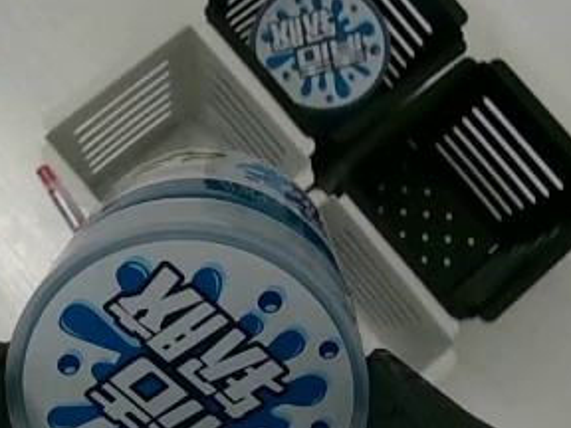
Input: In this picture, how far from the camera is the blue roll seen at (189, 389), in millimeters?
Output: I'd estimate 130 mm.
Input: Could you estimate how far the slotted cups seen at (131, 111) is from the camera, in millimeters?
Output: 340 mm from the camera.
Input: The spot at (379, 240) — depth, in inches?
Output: The camera is 12 in from the spot at (379, 240).
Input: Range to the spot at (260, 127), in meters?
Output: About 0.33 m from the camera.
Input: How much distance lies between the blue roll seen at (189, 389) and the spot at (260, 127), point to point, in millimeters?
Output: Just about 213 mm.
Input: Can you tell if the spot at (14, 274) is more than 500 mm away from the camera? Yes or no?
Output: no
